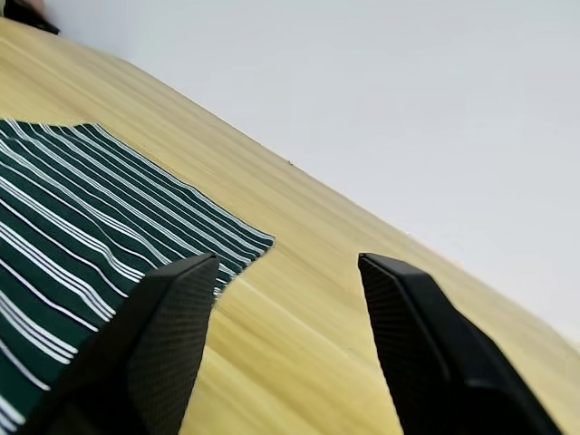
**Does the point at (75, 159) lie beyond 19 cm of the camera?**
Yes.

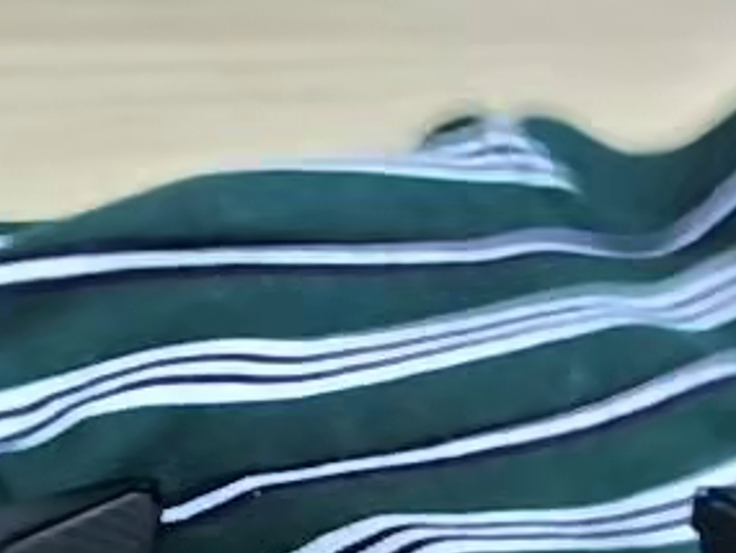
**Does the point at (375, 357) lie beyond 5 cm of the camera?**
Yes.

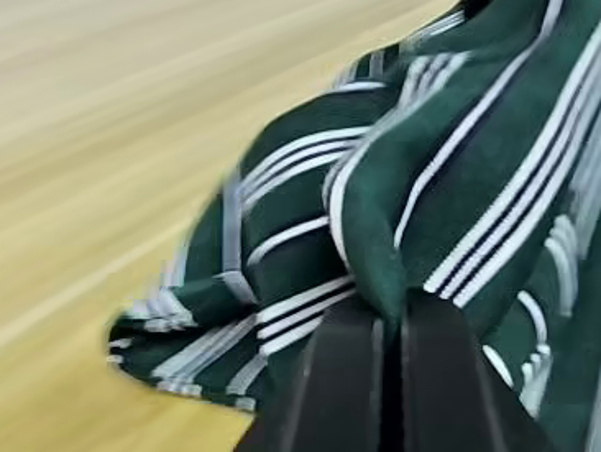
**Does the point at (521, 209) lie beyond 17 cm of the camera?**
No.

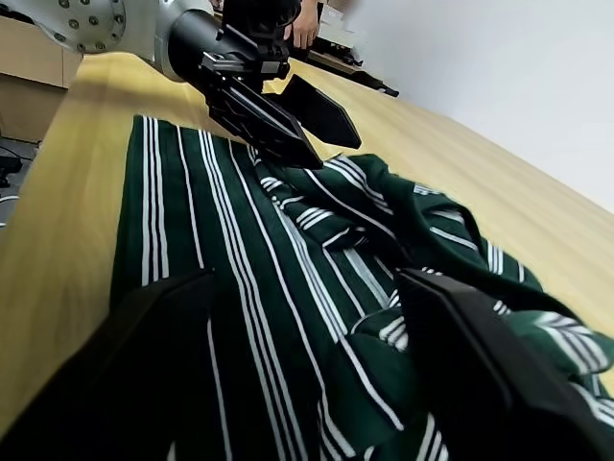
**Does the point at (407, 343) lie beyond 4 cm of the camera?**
Yes.

